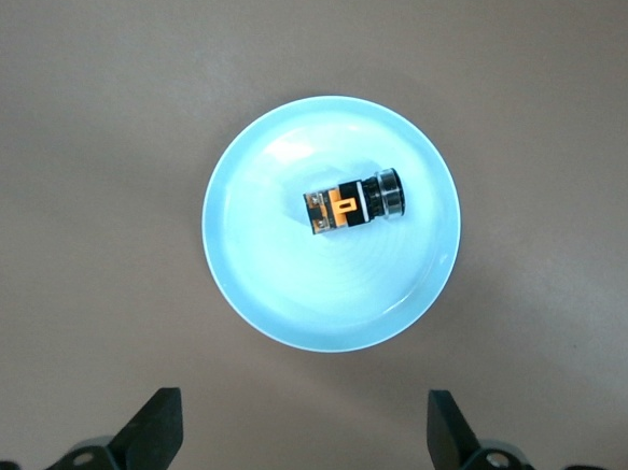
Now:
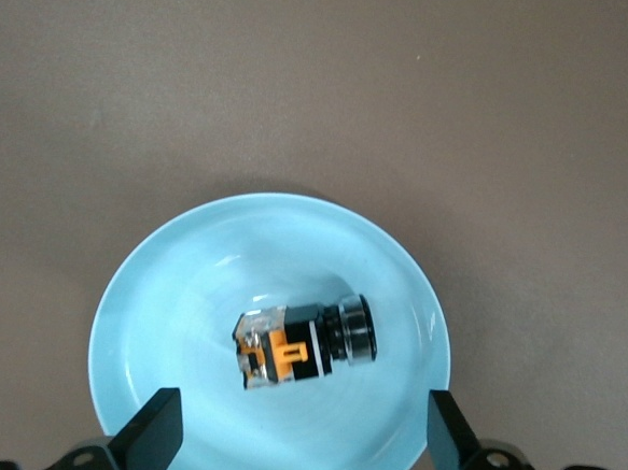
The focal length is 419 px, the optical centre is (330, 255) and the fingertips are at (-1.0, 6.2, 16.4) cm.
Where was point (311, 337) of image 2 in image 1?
[358, 193]
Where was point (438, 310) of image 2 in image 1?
[449, 178]
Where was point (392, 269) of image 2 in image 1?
[414, 152]
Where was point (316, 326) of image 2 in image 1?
[361, 185]
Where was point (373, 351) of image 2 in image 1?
[403, 206]
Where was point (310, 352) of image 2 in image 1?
[358, 204]
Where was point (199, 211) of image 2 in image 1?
[272, 114]
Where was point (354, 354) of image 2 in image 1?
[390, 210]
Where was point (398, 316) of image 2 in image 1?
[419, 189]
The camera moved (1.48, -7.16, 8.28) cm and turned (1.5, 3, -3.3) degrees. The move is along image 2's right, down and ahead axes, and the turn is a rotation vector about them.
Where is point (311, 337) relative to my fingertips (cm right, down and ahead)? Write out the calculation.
Same point in image 1: (358, 193)
Lens distortion: small
Without the rotation = (358, 193) rotated by (-1.5, -3, 3.3) degrees = (339, 205)
Disparity in y = 205 − 337 = -132 px
Pixels from centre = 205 − 255 = -50 px
Depth = (focal length × move down − pixels from centre × move ahead) ÷ disparity = (419 × (-7.16) − (-50) × 8.28) ÷ (-132) = (-3000.04 − (-414)) ÷ (-132) = -2586.04 ÷ (-132) = 19.6 cm
Right of the camera = (x − centre x) × depth ÷ focal length = (311 − 330) × 19.6 ÷ 419 = -0.9 cm
Down from the camera = (y − centre y) × depth ÷ focal length = (337 − 255) × 19.6 ÷ 419 = 3.8 cm
Offset = (right, down, depth) − fingertips = (-0.9, 3.8, 19.6) − (-1.0, 6.2, 16.4) = (0.1, -2.4, 3.2) cm
Would closing now pinch that exact spot? no
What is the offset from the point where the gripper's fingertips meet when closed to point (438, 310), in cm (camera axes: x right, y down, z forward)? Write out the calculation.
Same point in image 1: (449, 178)
Lens distortion: small
Without the rotation = (449, 178) rotated by (-1.5, -3, 3.3) degrees = (429, 196)
Disparity in y = 196 − 310 = -114 px
Pixels from centre = 196 − 255 = -59 px
Depth = (focal length × move down − pixels from centre × move ahead) ÷ disparity = (419 × (-7.16) − (-59) × 8.28) ÷ (-114) = (-3000.04 − (-488.52)) ÷ (-114) = -2511.52 ÷ (-114) = 22.0 cm
Right of the camera = (x − centre x) × depth ÷ focal length = (438 − 330) × 22.0 ÷ 419 = 5.7 cm
Down from the camera = (y − centre y) × depth ÷ focal length = (310 − 255) × 22.0 ÷ 419 = 2.9 cm
Offset = (right, down, depth) − fingertips = (5.7, 2.9, 22.0) − (-1.0, 6.2, 16.4) = (6.7, -3.3, 5.6) cm
Would closing now pinch that exact spot? no
